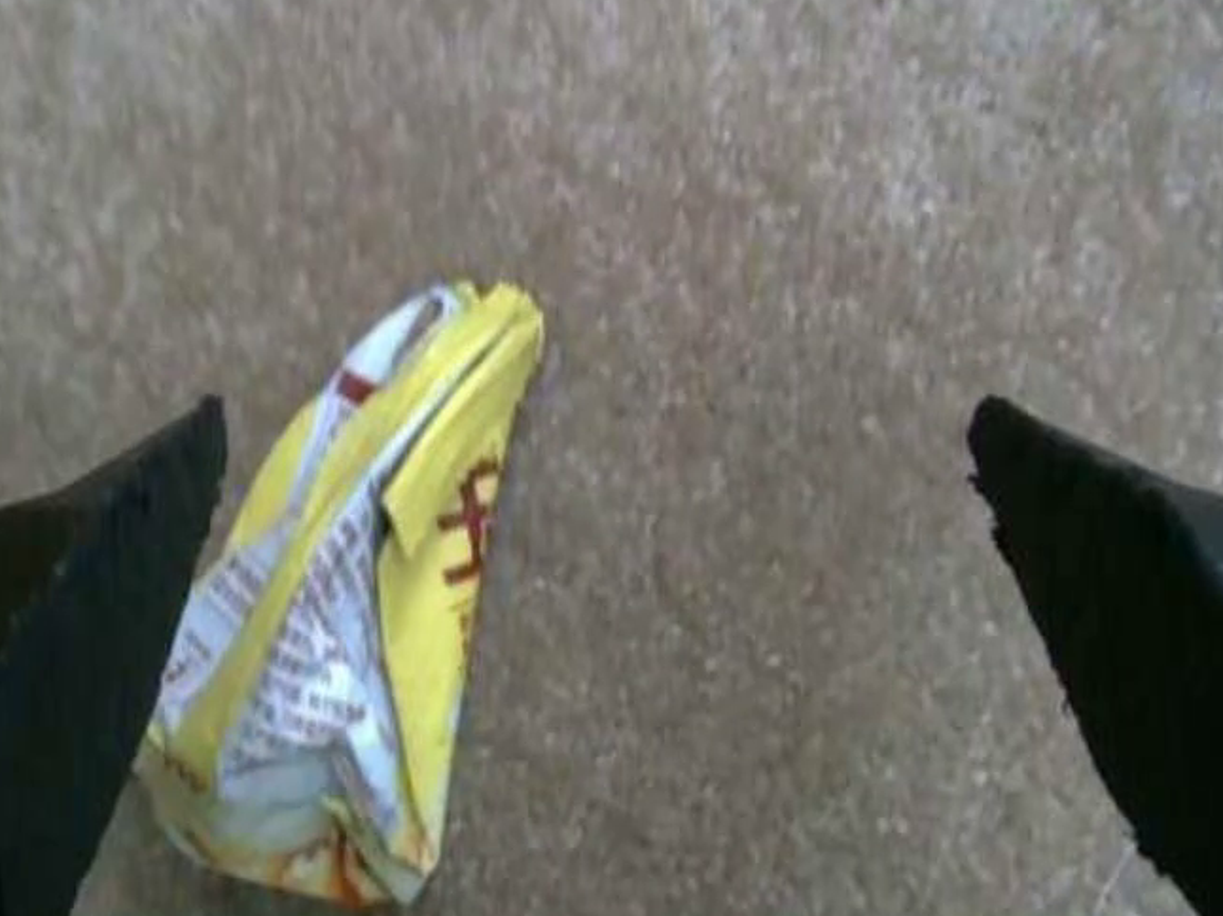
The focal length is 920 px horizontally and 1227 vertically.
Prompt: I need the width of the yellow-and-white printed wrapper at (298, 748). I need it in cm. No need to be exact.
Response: About 5 cm across.

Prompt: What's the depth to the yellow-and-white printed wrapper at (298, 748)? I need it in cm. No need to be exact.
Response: It's 16 cm away.

